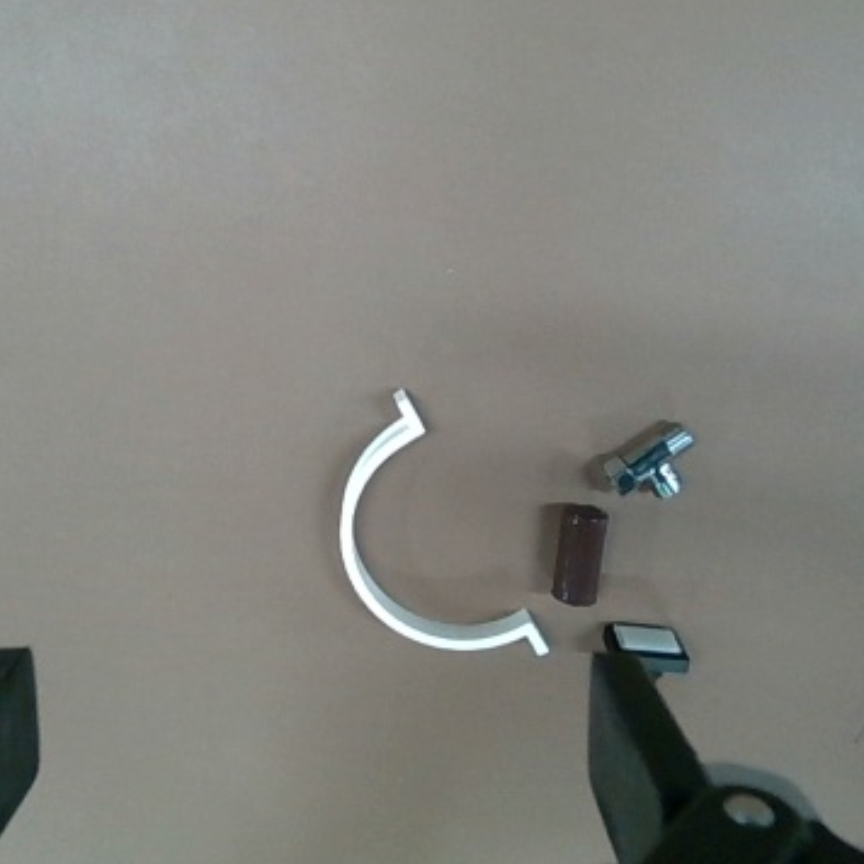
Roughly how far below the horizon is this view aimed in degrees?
75 deg.

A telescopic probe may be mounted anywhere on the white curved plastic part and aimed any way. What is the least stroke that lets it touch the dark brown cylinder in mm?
22mm.

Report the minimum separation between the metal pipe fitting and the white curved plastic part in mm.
94mm.

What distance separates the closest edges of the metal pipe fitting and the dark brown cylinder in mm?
16mm.

